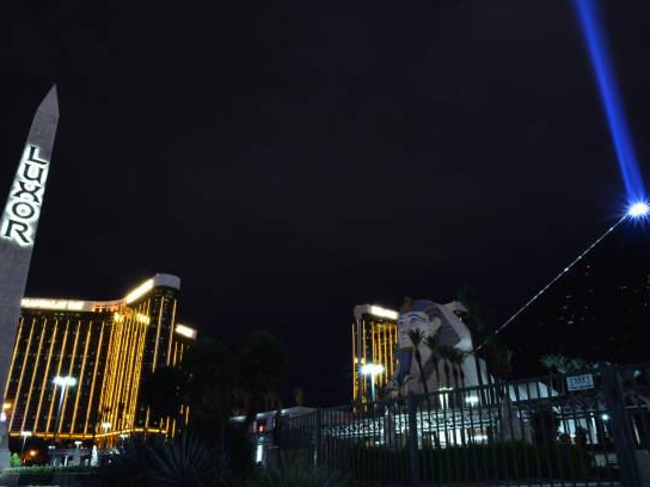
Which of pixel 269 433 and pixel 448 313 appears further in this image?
pixel 448 313

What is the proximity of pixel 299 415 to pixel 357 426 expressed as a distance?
10.5ft

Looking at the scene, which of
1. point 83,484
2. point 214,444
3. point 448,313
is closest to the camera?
point 214,444

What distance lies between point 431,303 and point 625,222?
30.4 m

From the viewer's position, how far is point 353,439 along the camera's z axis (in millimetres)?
11599

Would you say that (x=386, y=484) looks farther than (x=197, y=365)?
No

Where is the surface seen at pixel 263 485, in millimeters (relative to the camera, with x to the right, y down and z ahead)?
(-1166, 4585, 9684)

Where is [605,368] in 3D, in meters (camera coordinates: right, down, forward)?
(4.10, 1.83, 7.53)

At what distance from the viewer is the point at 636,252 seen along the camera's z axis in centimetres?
4252

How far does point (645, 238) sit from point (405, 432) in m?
38.4

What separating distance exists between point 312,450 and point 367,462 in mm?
1976

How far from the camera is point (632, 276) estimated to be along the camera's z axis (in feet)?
146

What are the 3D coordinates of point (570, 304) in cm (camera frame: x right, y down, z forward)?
(2460, 618, 5151)

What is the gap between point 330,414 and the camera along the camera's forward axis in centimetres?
1268

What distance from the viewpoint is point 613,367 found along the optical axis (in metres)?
7.63

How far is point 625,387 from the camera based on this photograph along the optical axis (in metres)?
8.26

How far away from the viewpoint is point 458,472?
930 centimetres

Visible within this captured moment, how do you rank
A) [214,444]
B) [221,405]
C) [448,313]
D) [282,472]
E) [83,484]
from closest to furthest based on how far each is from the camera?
[282,472] < [214,444] < [83,484] < [221,405] < [448,313]

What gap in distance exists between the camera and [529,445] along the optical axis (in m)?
11.1

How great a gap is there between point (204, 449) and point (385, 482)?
4970 millimetres

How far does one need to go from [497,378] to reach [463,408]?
2951 cm

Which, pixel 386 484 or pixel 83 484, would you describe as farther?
pixel 83 484

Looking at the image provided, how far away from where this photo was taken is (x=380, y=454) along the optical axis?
1084 centimetres
